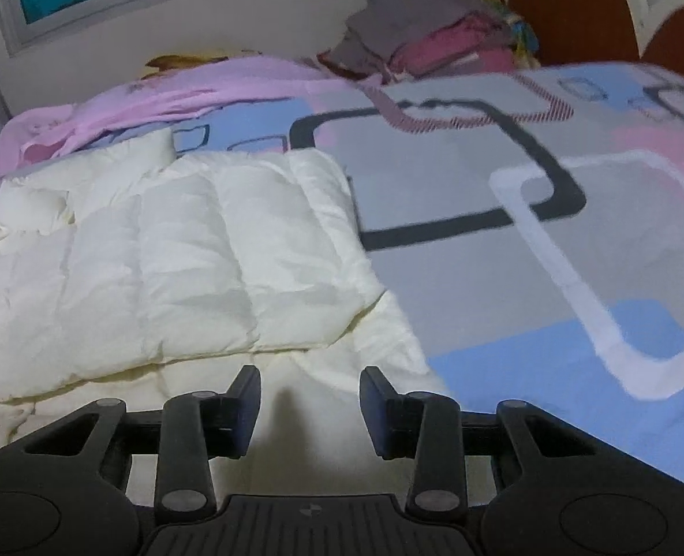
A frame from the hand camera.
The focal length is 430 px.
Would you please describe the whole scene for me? A cream-white quilted padded item lies folded on a surface covered with a patterned grey, blue and pink sheet. Behind it are a crumpled pink cloth and a pile of other fabrics near a pale wall. The two dark jaws of a gripper are visible along the bottom of the view.
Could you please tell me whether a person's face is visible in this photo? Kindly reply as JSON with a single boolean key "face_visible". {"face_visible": false}
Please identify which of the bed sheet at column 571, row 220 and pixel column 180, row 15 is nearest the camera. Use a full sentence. Of the bed sheet at column 571, row 220 and pixel column 180, row 15, the lower depth value goes to the bed sheet at column 571, row 220.
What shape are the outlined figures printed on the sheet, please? Rectangles with rounded corners
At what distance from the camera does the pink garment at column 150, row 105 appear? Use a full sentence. The depth of the pink garment at column 150, row 105 is 62.4 centimetres.
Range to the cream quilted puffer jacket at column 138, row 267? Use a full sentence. The z-distance from the camera to the cream quilted puffer jacket at column 138, row 267 is 26.7 centimetres.
